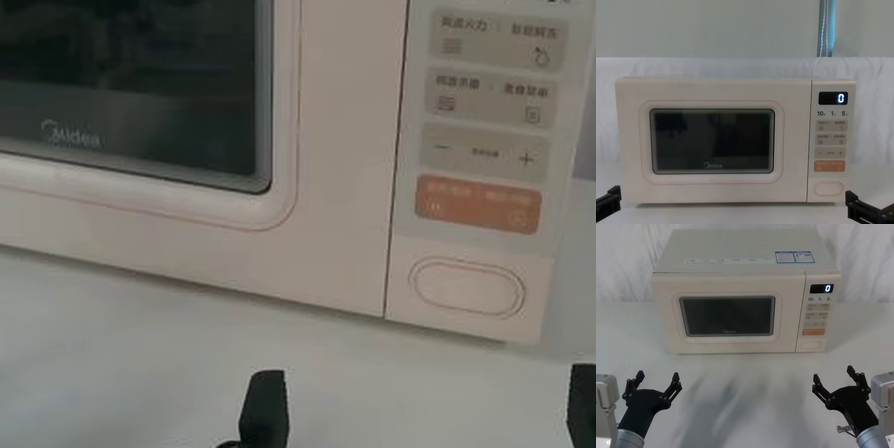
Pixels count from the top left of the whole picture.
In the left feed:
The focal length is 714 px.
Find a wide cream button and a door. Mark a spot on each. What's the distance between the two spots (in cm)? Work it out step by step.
Wide cream button: at (468, 286), depth ≈ 35.6 cm
Door: at (343, 40), depth ≈ 32.3 cm
Offset in the image plane ≈ 13.2 cm
Depth offset = 35.6 − 32.3 = 3.3 cm
Distance = √(offset in the image plane² + depth offset²) = √(13.2² + 3.3²) = 13.6 cm
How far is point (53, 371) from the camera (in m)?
0.339
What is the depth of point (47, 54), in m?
0.363
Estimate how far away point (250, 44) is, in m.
0.338
